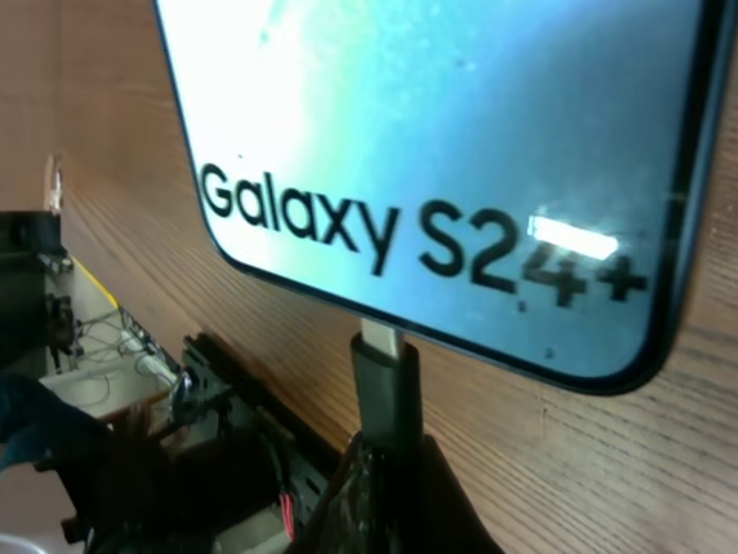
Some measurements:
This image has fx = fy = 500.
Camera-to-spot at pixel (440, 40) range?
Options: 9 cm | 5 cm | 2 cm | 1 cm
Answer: 5 cm
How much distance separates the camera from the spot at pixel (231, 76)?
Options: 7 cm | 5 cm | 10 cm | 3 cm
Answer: 7 cm
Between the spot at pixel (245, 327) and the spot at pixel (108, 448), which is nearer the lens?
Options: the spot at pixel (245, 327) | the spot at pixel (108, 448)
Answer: the spot at pixel (108, 448)
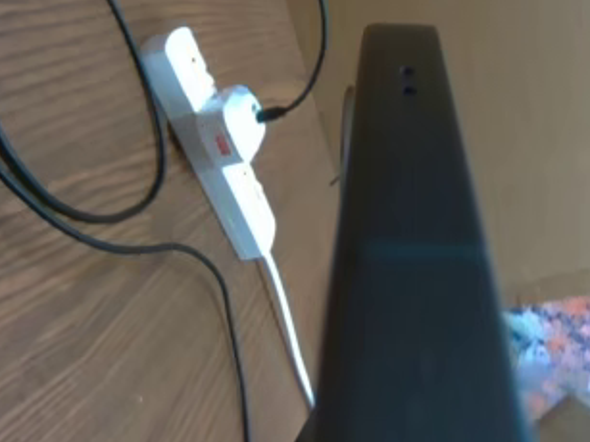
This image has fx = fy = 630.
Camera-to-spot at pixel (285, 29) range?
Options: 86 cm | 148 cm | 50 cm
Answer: 86 cm
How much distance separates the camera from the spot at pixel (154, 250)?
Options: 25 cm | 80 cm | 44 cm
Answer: 44 cm
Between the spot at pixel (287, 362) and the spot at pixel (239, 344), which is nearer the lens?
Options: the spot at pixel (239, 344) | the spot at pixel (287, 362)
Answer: the spot at pixel (239, 344)
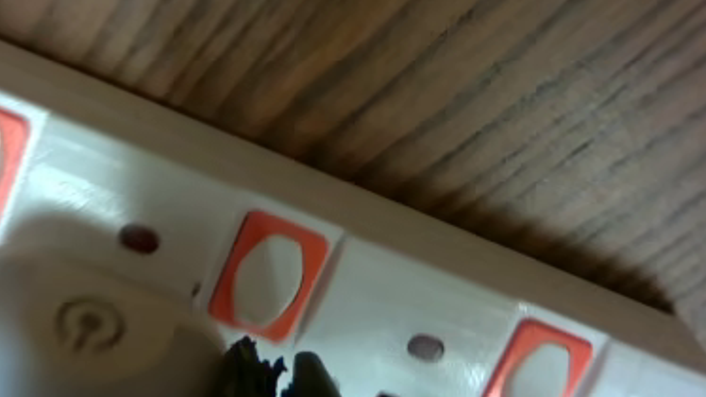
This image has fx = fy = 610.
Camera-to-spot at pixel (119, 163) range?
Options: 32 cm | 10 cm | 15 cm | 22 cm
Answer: 10 cm
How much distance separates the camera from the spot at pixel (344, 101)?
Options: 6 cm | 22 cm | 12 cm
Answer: 12 cm
